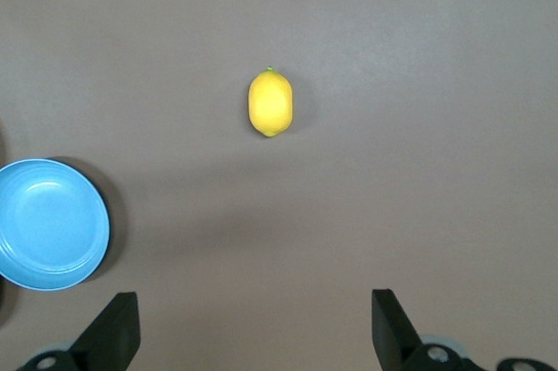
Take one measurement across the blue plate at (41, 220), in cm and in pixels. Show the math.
Real span ~ 19.6 cm
Edges: (42, 159), (42, 289)
Apparent span = 289 - 159 = 130 px
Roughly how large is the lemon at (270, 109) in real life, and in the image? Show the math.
Real span ~ 9.4 cm
Edges: (270, 67), (270, 136)
Apparent span = 136 - 67 = 69 px
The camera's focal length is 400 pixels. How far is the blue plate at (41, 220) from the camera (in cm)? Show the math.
Distance = focal length * real span / apparent span = 400 * 19.6 / 130 = 60.3 cm
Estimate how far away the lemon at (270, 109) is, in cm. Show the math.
Distance = focal length * real span / apparent span = 400 * 9.4 / 69 = 54.5 cm
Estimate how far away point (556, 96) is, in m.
0.552
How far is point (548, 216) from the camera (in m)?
0.574
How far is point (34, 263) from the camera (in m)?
0.589
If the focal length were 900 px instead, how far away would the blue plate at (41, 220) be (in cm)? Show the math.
Distance = focal length * real span / apparent span = 900 * 19.6 / 130 = 135.7 cm
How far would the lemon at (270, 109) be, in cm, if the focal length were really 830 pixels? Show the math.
Distance = focal length * real span / apparent span = 830 * 9.4 / 69 = 113.1 cm
